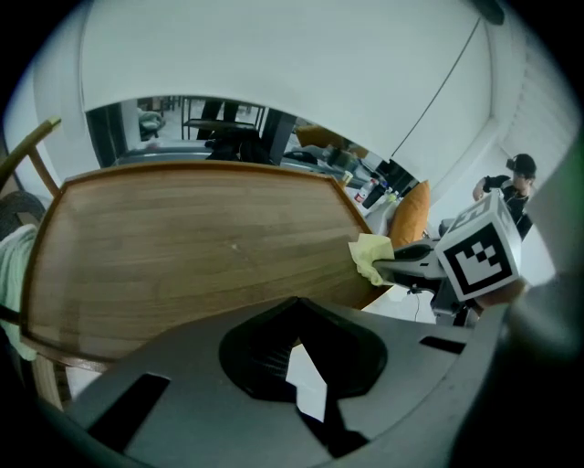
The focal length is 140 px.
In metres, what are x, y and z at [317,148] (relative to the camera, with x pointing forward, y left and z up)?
(1.244, -0.217, 0.834)

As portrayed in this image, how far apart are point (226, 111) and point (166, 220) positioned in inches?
68.26

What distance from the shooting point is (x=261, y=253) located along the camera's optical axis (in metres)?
0.171

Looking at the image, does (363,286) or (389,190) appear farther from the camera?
(389,190)

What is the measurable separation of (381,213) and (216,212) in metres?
1.012

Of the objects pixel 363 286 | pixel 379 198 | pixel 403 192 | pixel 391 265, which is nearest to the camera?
pixel 391 265

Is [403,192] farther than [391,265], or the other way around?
[403,192]

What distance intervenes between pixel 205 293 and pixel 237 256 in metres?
0.055

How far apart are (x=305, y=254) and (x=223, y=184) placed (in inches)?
6.91

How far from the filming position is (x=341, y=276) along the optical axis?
0.194 m

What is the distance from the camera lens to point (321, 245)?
0.214m

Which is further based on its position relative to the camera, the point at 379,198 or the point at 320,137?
the point at 320,137

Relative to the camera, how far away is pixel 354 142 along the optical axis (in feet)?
2.144

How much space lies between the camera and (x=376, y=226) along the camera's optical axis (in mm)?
827

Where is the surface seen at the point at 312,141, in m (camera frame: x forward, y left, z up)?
(1.342, -0.188, 0.993)

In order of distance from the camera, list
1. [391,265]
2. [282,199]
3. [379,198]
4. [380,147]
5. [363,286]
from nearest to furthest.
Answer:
[391,265] < [363,286] < [282,199] < [380,147] < [379,198]

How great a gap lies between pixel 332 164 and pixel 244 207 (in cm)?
137.4

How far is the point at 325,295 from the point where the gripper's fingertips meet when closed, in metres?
0.072

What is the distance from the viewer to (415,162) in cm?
95.0

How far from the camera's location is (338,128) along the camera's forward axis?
0.564 metres

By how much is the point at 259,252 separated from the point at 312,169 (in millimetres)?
912

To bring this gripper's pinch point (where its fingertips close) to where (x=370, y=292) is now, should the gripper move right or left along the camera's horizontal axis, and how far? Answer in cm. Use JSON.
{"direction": "right", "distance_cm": 11.4}

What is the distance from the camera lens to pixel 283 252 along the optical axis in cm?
18.3

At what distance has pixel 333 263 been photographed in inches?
7.97

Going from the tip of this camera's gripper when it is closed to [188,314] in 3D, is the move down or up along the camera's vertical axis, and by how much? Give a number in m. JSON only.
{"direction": "down", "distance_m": 0.028}

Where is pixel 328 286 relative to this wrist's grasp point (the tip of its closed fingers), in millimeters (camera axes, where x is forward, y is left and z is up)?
(68, -38, -21)

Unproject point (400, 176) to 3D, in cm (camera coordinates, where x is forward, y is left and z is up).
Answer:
(142.2, -131.8, 69.5)
